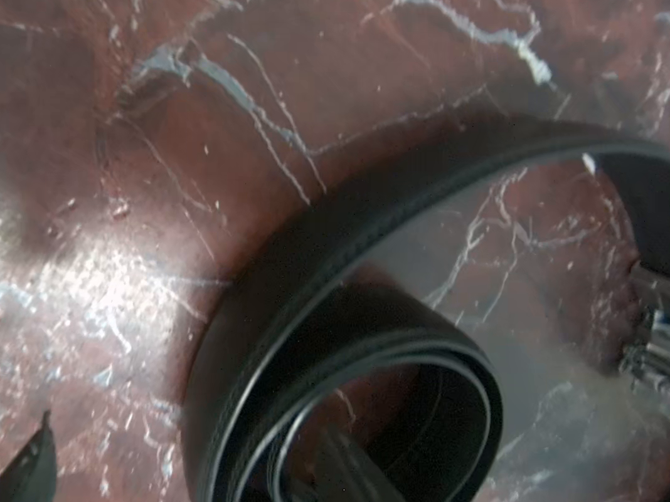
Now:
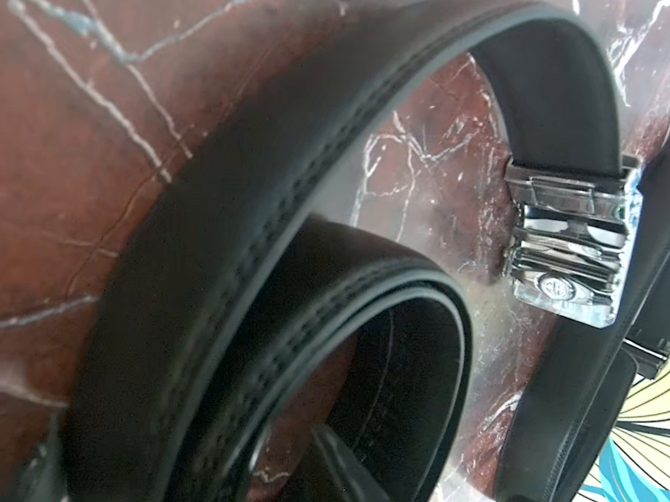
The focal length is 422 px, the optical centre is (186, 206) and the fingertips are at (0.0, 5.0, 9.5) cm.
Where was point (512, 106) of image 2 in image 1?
[638, 213]
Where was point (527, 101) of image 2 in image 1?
[648, 212]
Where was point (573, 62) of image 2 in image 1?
out of view
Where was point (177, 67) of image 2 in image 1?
[335, 158]
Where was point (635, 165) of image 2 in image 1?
out of view
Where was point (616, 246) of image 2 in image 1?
out of view
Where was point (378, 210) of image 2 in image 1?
[477, 276]
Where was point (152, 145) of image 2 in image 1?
[310, 200]
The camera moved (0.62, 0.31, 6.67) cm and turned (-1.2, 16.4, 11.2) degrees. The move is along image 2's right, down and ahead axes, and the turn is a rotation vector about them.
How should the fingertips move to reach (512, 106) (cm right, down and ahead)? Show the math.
In image 1: (638, 213)
Lens distortion: small
Without the rotation = (638, 213) rotated by (1.2, -16.4, -11.2) degrees = (430, 144)
Parallax in x = 430 − 512 = -82 px
Pixels from centre = 430 − 186 = 244 px
Depth = (focal length × move right − pixels from centre × move ahead) / parallax = (422 × 0.62 − 244 × 6.67) / (-82) = (261.64 − 1627.48) / (-82) = -1365.84 / (-82) = 16.7 cm
Right of the camera ≈ 13.0 cm
Down from the camera ≈ -3.7 cm
Offset = (right, down, depth) − fingertips = (13.0, -3.7, 16.7) − (0.0, 5.0, 9.5) = (13.0, -8.7, 7.2) cm
Would closing now pinch that exact spot? no
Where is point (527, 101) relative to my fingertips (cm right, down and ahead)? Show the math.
In image 1: (648, 212)
Lens distortion: small
Without the rotation = (648, 212) rotated by (1.2, -16.4, -11.2) degrees = (436, 142)
Parallax in x = 436 − 527 = -91 px
Pixels from centre = 436 − 186 = 250 px
Depth = (focal length × move right − pixels from centre × move ahead) / parallax = (422 × 0.62 − 250 × 6.67) / (-91) = (261.64 − 1667.5) / (-91) = -1405.86 / (-91) = 15.4 cm
Right of the camera ≈ 12.5 cm
Down from the camera ≈ -3.6 cm
Offset = (right, down, depth) − fingertips = (12.5, -3.6, 15.4) − (0.0, 5.0, 9.5) = (12.5, -8.6, 5.9) cm
Would closing now pinch that exact spot? no
